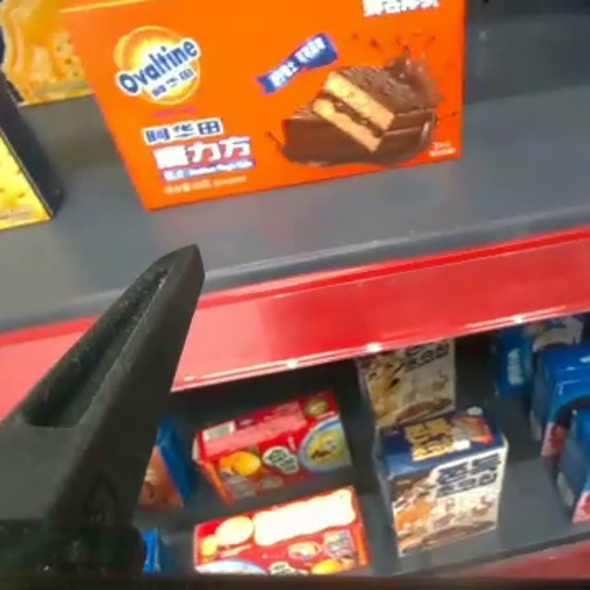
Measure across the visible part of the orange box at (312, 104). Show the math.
Actual size ≈ 17.3 cm
Edges: (99, 104), (461, 104)
Size in pixels = 461 - 99 = 362 px
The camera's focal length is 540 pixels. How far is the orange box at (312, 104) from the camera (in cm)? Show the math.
Distance = focal length · actual size / size in pixels = 540 · 17.3 / 362 = 25.8 cm
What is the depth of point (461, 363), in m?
0.650
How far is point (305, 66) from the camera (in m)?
0.249
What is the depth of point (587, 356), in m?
0.544
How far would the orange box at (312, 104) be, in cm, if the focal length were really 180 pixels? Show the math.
Distance = focal length · actual size / size in pixels = 180 · 17.3 / 362 = 8.6 cm
